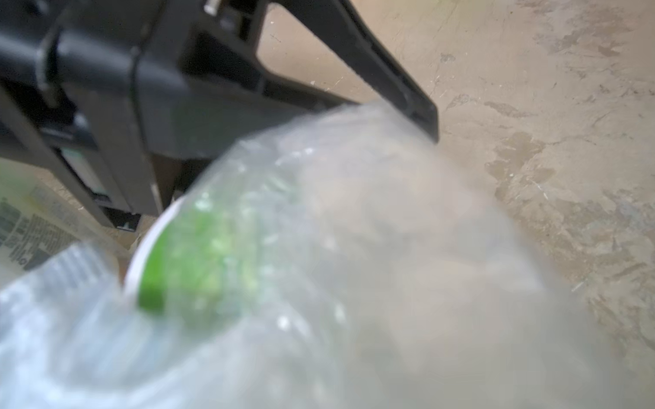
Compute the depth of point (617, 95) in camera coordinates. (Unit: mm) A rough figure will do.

Approx. 267 millimeters

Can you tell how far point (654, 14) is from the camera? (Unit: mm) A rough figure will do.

Approx. 330 millimeters

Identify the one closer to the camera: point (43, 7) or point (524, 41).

Point (43, 7)

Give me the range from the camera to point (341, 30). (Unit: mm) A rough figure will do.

Approx. 80 millimeters

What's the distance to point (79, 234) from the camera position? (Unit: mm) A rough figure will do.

Approx. 169 millimeters

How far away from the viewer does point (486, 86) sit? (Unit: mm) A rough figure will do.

Approx. 291 millimeters

